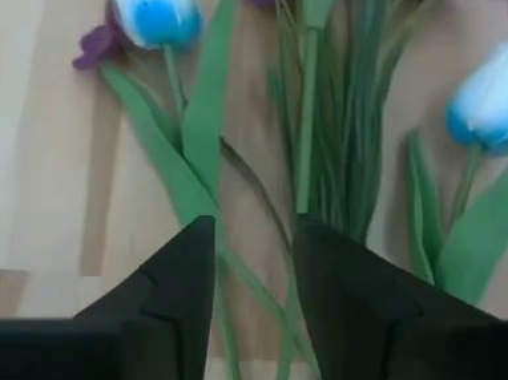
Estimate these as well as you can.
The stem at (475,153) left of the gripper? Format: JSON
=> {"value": false}
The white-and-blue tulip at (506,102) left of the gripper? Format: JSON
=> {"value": false}
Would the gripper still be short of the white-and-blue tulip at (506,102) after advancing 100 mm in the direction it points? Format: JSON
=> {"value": false}
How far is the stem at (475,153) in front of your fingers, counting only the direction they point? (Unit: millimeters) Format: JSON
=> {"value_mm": 62}
